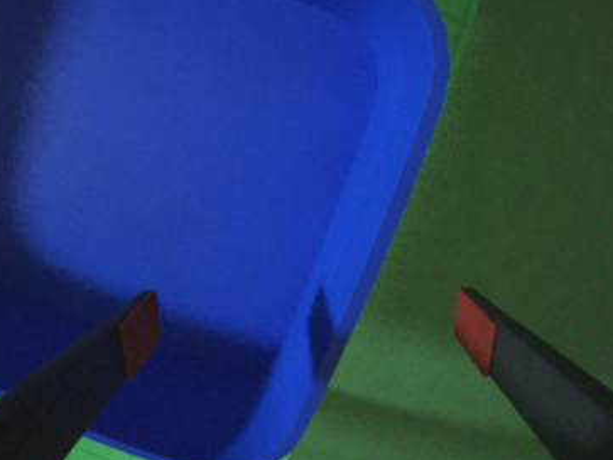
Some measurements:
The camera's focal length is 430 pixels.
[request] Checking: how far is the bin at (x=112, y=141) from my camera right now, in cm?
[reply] Around 18.6 cm
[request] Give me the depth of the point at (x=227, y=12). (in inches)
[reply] Around 6.8 in
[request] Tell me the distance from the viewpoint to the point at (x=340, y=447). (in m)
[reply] Around 1.057 m
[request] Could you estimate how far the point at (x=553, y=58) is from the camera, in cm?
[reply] Around 81.1 cm
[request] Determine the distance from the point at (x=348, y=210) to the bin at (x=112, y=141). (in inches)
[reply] Around 4.6 in
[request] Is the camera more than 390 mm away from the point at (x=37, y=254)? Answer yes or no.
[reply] No
